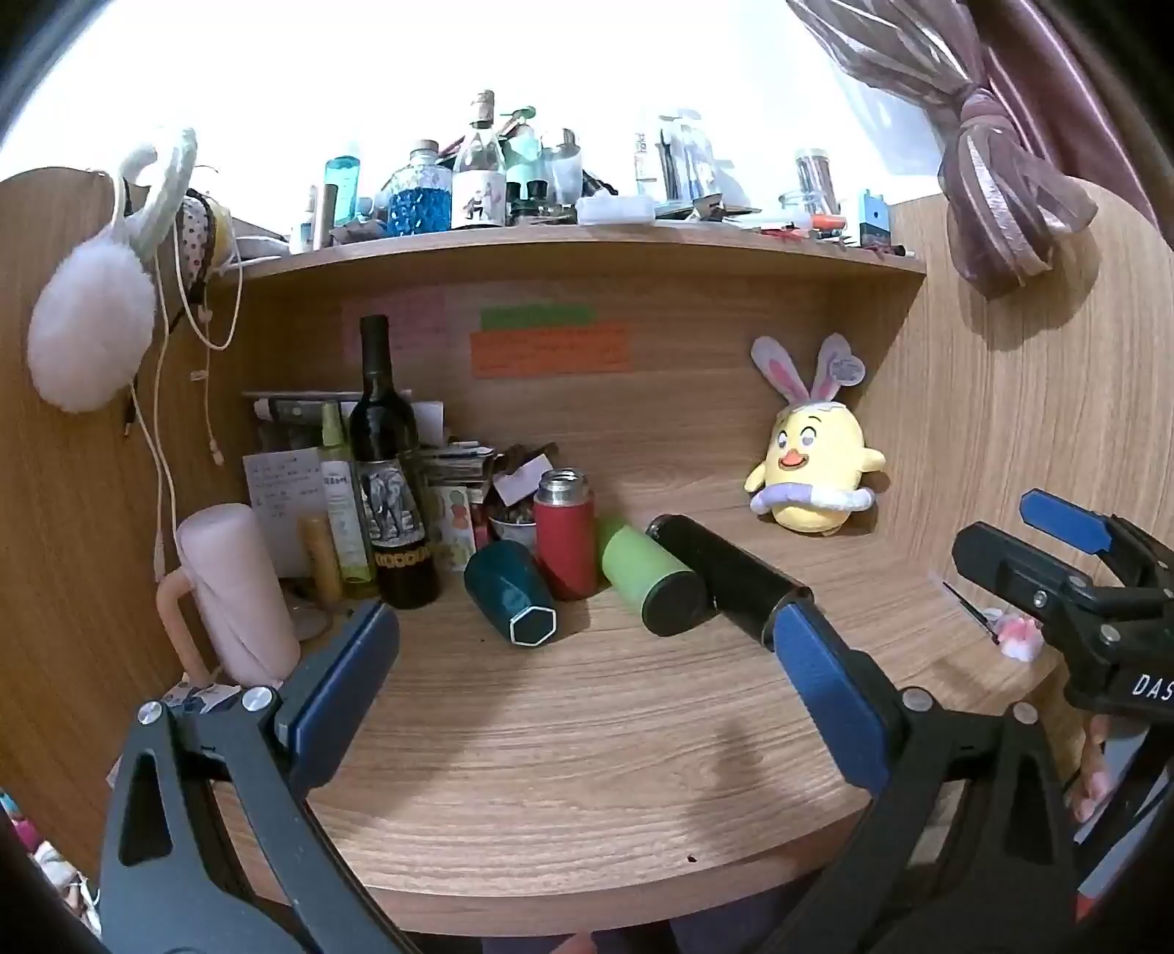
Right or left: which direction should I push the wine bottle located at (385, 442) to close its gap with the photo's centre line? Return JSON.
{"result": "right"}
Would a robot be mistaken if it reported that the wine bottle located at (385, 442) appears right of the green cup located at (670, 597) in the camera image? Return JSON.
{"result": "yes"}
